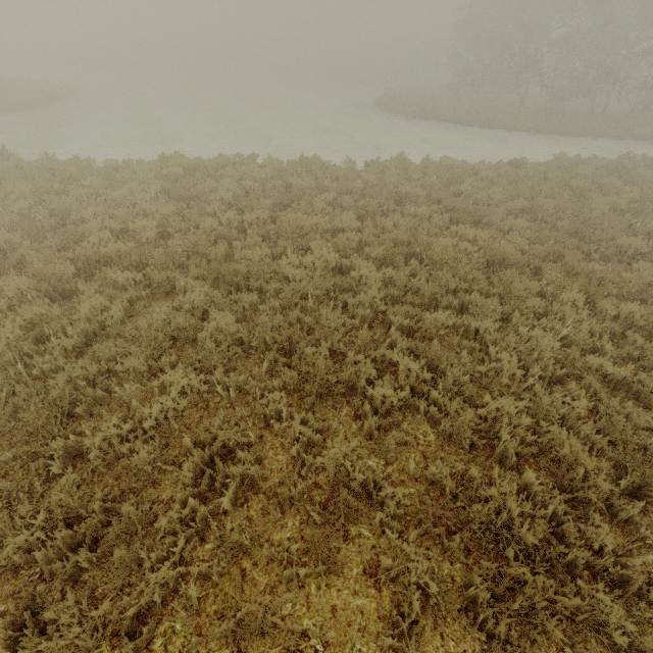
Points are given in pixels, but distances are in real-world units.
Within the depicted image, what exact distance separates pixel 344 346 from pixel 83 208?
310 inches

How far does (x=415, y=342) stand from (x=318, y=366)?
5.71 ft

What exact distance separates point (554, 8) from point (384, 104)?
15049mm

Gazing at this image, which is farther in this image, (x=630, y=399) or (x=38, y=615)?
(x=630, y=399)

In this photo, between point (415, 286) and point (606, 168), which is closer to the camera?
point (415, 286)

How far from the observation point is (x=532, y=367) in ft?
16.1

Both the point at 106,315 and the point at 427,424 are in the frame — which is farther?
the point at 106,315

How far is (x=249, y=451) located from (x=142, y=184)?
982 cm

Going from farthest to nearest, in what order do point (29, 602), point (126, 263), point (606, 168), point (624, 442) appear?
1. point (606, 168)
2. point (126, 263)
3. point (624, 442)
4. point (29, 602)

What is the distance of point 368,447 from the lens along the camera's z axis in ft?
13.4

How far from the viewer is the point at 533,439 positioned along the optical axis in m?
3.97

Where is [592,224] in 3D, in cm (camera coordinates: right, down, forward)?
(772, -295, 948)

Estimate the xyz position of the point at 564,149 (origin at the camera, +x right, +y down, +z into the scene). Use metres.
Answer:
(15.29, -11.36, 20.95)

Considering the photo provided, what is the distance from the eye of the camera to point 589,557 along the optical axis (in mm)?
3293

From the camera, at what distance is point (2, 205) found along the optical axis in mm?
8789

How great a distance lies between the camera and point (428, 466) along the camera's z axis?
3939 millimetres

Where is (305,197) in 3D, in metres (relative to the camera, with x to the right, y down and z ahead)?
(-0.61, -3.76, 9.52)

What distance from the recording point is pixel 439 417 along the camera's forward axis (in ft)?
14.1

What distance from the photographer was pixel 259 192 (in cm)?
1004

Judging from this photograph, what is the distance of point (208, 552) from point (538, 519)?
307 cm

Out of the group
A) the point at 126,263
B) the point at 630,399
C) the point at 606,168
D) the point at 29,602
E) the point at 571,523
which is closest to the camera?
the point at 29,602

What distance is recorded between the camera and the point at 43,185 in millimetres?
9023
